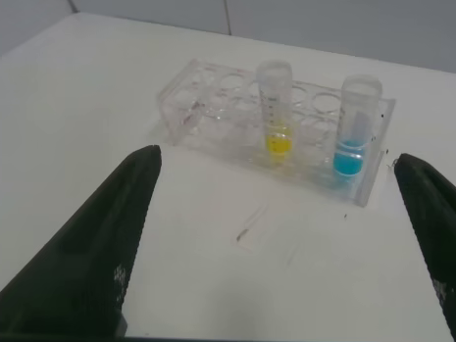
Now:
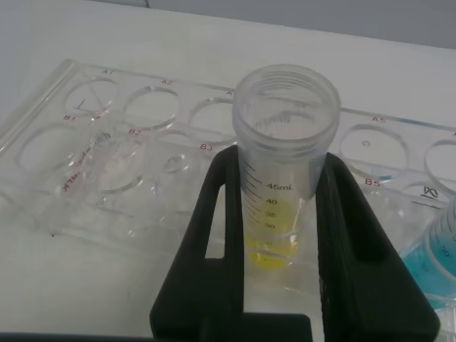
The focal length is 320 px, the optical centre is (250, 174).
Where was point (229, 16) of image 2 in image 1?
[280, 41]
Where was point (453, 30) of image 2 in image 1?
[420, 53]
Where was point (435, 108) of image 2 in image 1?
[397, 99]
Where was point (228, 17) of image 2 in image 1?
[278, 41]
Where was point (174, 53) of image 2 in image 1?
[243, 62]
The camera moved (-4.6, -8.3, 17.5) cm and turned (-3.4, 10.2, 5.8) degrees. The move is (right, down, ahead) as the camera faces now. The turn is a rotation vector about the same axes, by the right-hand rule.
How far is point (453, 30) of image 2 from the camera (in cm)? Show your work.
Match in image 1: (420, 53)
Lens distortion: small
Without the rotation = (420, 53) rotated by (3.4, -10.2, -5.8) degrees = (343, 27)
Parallax in x = 343 - 453 = -110 px
Pixels from centre = 343 - 250 = 93 px
Depth = (focal length * move right - pixels from centre * move ahead) / parallax = (320 * (-4.6) - 93 * 17.5) / (-110) = (-1472 - 1627.5) / (-110) = -3099.5 / (-110) = 28.2 cm
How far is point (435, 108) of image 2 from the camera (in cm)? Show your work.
Match in image 1: (397, 99)
Lens distortion: small
Without the rotation = (397, 99) rotated by (3.4, -10.2, -5.8) degrees = (326, 73)
Parallax in x = 326 - 435 = -109 px
Pixels from centre = 326 - 250 = 76 px
Depth = (focal length * move right - pixels from centre * move ahead) / parallax = (320 * (-4.6) - 76 * 17.5) / (-109) = (-1472 - 1330) / (-109) = -2802 / (-109) = 25.7 cm
